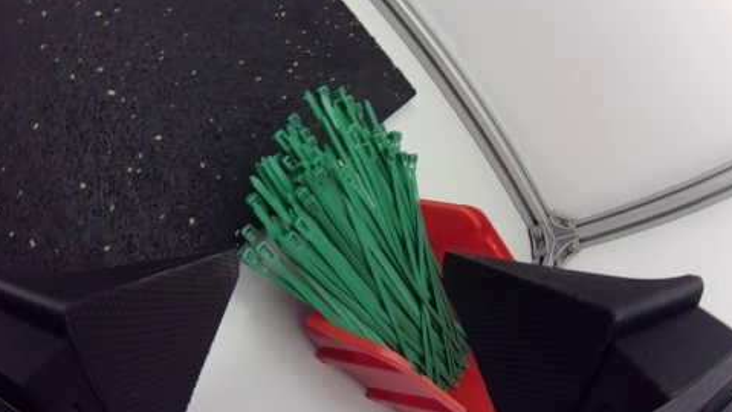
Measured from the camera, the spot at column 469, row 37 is 0.48 meters away.
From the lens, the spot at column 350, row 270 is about 0.24 meters away.
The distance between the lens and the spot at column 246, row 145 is 0.28 meters.
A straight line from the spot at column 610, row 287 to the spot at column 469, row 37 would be 0.52 meters long.
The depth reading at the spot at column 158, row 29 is 0.25 meters.
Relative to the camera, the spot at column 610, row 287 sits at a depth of 0.05 meters.
